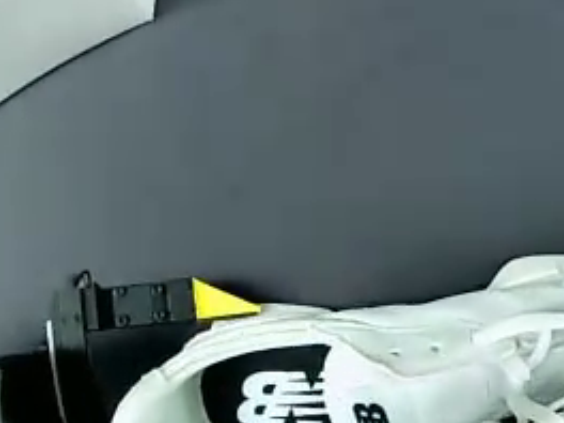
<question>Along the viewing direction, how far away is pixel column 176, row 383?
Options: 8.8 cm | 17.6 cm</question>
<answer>17.6 cm</answer>
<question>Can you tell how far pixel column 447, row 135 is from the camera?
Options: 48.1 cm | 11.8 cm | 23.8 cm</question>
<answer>23.8 cm</answer>
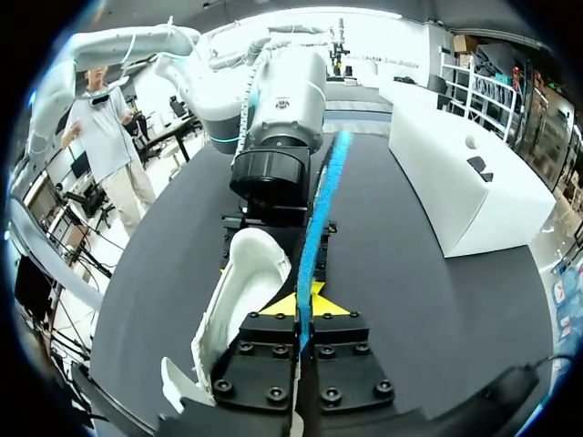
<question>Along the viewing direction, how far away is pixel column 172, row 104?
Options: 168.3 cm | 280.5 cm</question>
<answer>280.5 cm</answer>
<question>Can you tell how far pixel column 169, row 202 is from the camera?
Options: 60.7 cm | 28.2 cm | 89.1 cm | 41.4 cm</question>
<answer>41.4 cm</answer>
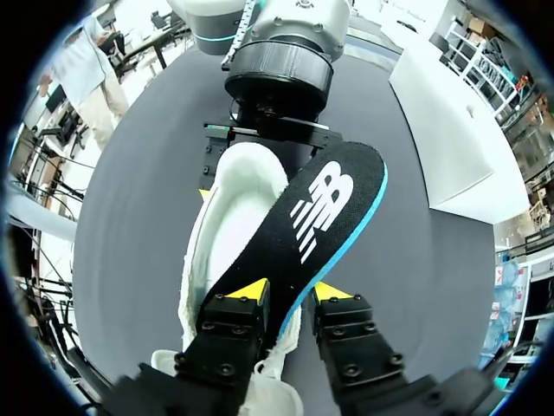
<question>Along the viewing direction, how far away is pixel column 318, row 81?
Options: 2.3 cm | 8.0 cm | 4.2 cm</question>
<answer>8.0 cm</answer>
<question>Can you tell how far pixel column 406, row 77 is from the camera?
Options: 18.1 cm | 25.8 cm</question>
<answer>25.8 cm</answer>
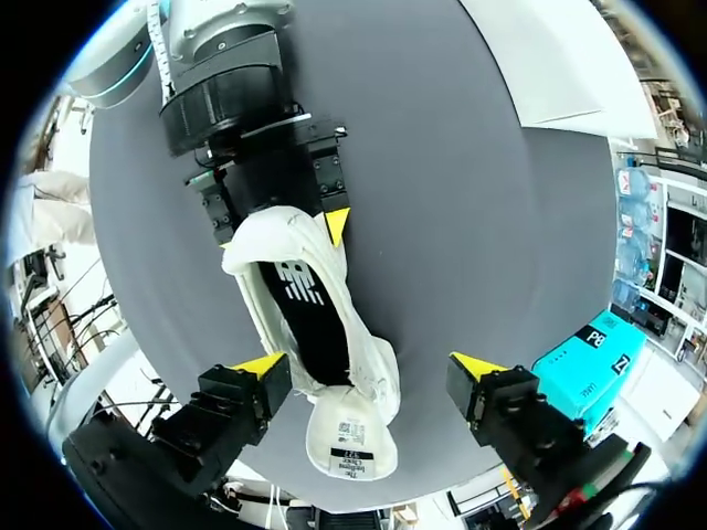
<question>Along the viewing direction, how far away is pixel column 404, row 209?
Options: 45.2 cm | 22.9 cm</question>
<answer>22.9 cm</answer>
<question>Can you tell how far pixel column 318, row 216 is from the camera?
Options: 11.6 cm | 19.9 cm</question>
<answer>19.9 cm</answer>
